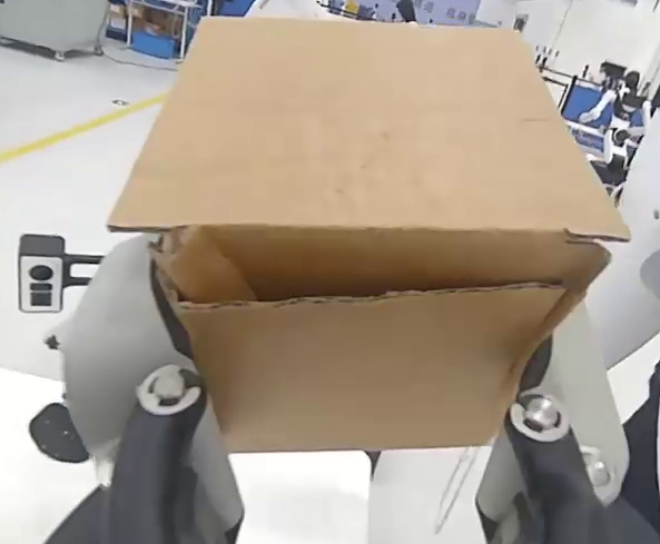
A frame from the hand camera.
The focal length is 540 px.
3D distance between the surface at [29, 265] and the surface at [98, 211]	2.57 m
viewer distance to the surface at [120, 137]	3.87 m
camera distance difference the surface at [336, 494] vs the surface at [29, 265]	0.28 m
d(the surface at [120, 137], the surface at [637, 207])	4.00 m
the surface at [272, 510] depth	0.68 m
